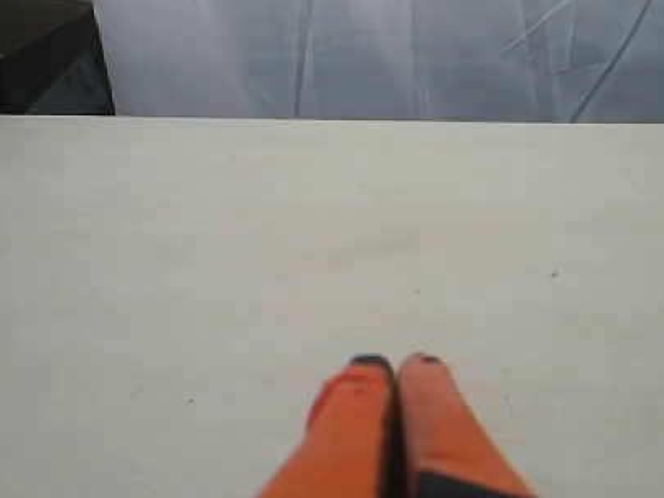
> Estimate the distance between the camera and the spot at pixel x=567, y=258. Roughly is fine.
50 centimetres
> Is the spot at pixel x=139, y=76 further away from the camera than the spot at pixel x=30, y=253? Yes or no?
yes
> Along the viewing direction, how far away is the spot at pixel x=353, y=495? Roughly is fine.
8 centimetres
